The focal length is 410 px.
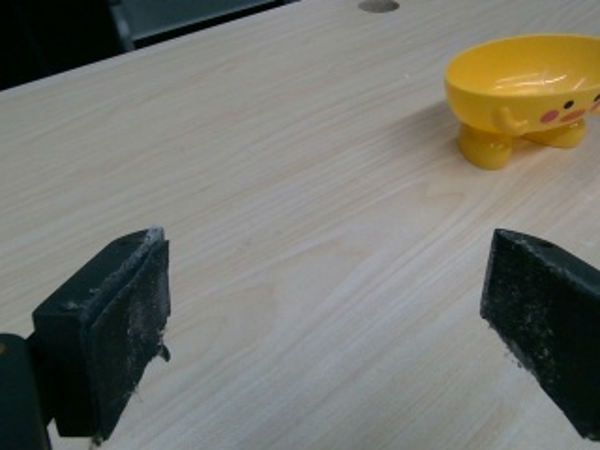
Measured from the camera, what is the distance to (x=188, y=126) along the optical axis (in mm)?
326

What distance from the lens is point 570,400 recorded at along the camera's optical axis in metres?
0.07

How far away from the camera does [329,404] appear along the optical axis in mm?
176

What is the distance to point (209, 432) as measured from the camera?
170 millimetres

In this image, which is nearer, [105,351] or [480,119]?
[105,351]

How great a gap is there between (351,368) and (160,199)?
0.540 ft

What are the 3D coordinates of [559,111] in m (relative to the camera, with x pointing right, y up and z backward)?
(0.154, 0.068, -0.244)

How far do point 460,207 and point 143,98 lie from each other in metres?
0.28

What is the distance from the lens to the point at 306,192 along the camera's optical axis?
0.880 feet

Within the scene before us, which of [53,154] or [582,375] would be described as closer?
[582,375]

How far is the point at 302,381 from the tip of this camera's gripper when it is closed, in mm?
94

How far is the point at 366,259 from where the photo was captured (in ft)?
0.75

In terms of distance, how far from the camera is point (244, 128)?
320 millimetres

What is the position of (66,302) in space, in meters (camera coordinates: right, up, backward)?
(-0.037, -0.012, -0.064)

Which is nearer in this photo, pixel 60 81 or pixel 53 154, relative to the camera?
pixel 53 154

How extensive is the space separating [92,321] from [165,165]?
0.24 metres

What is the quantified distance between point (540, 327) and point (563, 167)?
24.2cm

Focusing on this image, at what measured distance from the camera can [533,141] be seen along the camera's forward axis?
0.29 m

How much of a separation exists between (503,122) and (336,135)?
114 millimetres

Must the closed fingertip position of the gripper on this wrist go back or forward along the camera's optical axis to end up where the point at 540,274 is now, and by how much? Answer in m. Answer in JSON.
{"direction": "back", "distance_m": 0.035}

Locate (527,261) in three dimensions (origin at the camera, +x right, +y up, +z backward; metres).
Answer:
(0.046, -0.007, -0.082)

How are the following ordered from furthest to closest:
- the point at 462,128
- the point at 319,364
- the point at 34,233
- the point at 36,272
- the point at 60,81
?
the point at 60,81
the point at 462,128
the point at 34,233
the point at 36,272
the point at 319,364

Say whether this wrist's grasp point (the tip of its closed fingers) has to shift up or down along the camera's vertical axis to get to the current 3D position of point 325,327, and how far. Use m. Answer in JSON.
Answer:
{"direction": "down", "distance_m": 0.043}

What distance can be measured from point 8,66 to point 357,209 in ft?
4.03

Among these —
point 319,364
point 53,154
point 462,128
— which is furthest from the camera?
point 53,154

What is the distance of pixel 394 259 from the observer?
22.8 cm

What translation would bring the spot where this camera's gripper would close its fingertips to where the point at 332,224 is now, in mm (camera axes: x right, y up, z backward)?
(13, 8, -134)
